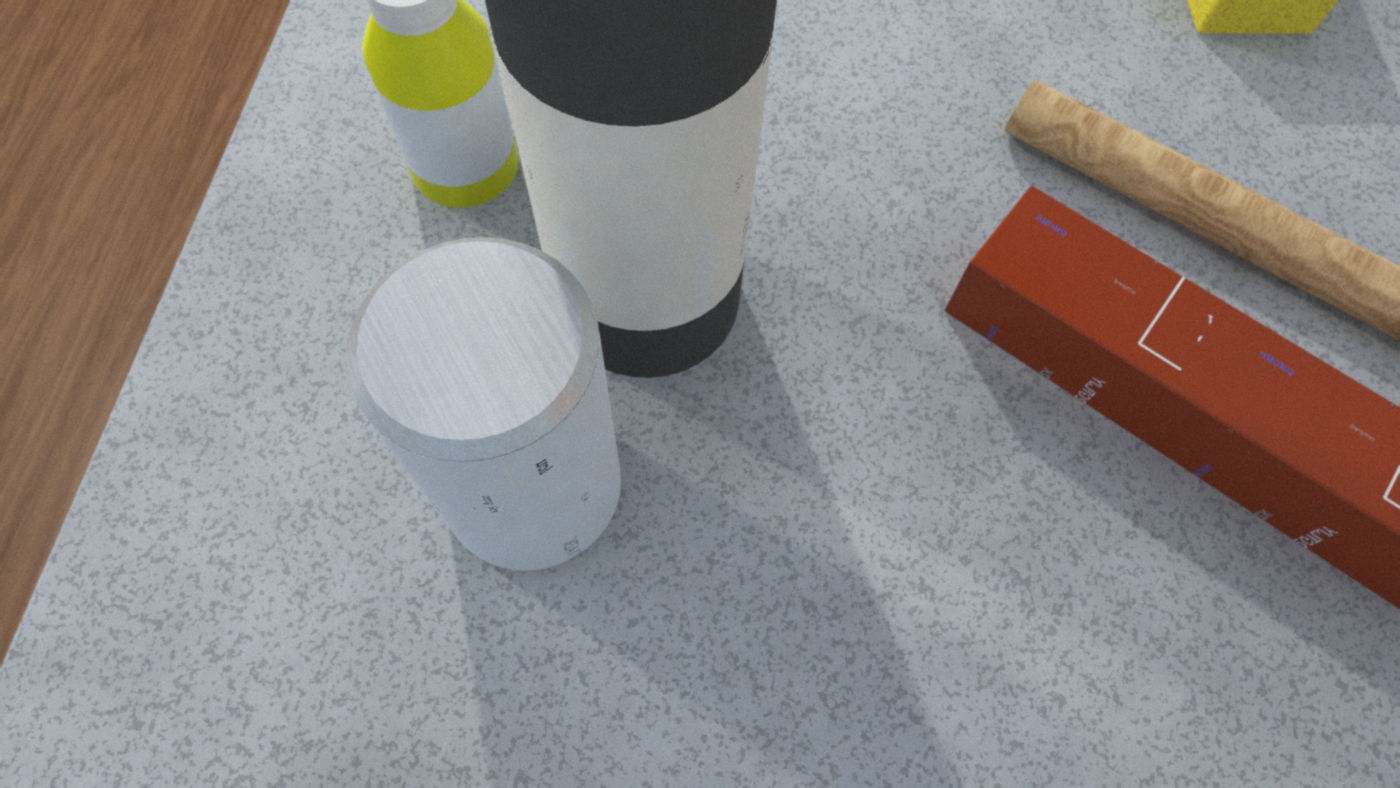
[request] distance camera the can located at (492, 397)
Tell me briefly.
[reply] Roughly 24.2 centimeters.
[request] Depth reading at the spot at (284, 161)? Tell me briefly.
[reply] It's roughly 41.8 centimeters from the lens.
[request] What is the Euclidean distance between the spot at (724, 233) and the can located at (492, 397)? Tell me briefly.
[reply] 10.4 centimeters or so.
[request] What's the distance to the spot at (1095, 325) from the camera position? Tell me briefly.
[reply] The depth is 35.0 centimeters.
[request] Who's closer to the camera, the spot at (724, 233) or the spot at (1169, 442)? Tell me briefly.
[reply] The spot at (724, 233), by the look of it.
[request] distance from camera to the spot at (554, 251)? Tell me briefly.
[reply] Roughly 32.0 centimeters from the viewpoint.
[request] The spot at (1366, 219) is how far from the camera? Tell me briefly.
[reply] Around 42.0 centimeters.
